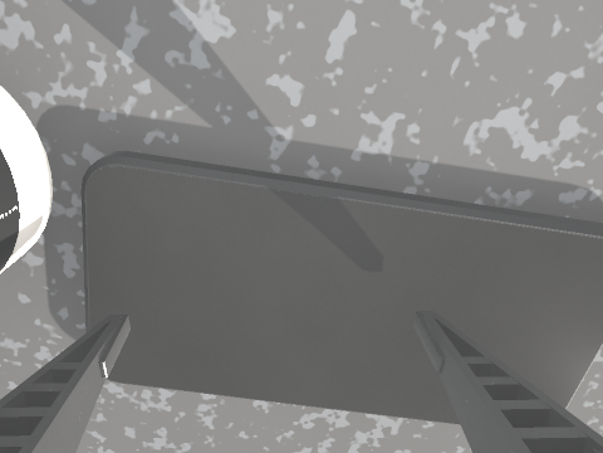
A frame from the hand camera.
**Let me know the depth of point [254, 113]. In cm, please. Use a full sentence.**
Relative to the camera, point [254, 113] sits at a depth of 10.0 cm.

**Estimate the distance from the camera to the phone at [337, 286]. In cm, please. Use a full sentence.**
Looking through the camera, the phone at [337, 286] is about 11.0 cm away.

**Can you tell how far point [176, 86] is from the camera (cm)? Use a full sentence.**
Looking through the camera, point [176, 86] is about 9.6 cm away.

